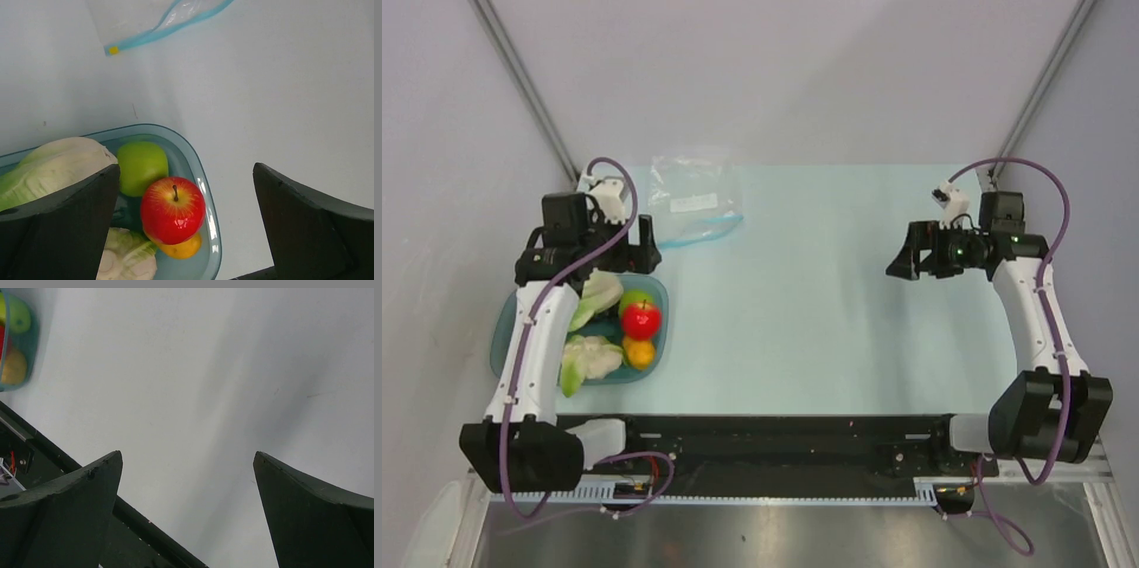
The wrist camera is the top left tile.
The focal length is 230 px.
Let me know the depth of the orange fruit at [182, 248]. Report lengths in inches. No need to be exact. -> 12 inches
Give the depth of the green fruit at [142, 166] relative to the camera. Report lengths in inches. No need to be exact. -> 11 inches
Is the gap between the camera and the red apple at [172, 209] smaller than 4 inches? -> no
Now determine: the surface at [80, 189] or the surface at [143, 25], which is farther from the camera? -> the surface at [143, 25]
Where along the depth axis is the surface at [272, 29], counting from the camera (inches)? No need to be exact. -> 15 inches
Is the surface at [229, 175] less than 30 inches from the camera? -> yes
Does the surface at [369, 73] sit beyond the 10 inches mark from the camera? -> yes
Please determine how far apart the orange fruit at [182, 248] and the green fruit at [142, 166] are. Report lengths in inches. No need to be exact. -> 5 inches
